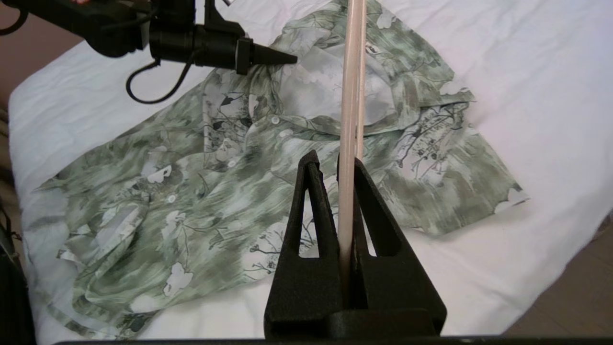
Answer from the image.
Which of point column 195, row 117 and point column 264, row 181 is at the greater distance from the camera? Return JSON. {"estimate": "point column 195, row 117"}
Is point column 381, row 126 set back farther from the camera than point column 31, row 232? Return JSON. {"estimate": false}
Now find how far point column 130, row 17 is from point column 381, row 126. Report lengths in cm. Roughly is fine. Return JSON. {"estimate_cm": 36}
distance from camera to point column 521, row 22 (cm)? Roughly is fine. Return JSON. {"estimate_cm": 44}
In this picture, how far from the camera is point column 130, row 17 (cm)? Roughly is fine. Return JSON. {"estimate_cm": 40}
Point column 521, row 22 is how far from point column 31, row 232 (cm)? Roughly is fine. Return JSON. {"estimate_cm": 83}
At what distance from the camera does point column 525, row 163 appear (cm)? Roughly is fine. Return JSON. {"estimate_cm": 33}
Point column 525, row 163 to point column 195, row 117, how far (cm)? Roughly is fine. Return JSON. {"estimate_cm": 50}
